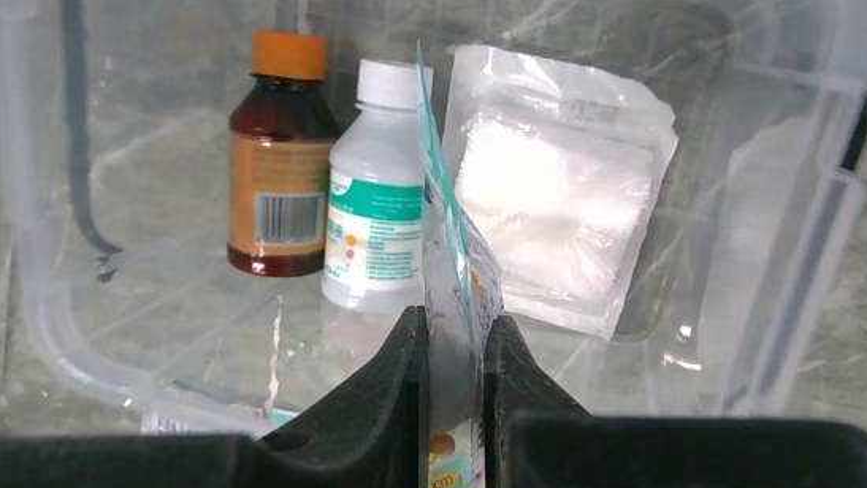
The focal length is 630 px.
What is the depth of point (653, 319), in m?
0.280
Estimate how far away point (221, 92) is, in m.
0.291
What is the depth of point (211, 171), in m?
0.305
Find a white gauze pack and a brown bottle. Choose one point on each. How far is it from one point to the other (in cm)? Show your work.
White gauze pack: pixel (560, 187), depth ~ 25.4 cm
Brown bottle: pixel (281, 156), depth ~ 24.6 cm
Offset across the image ~ 11.2 cm
Depth offset = 25.4 - 24.6 = 0.8 cm
Straight-line distance = sqrt(offset across the image**2 + depth offset**2) = sqrt(11.2**2 + 0.8**2) = 11.2 cm
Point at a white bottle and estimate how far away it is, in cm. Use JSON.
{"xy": [376, 187], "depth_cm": 23.9}
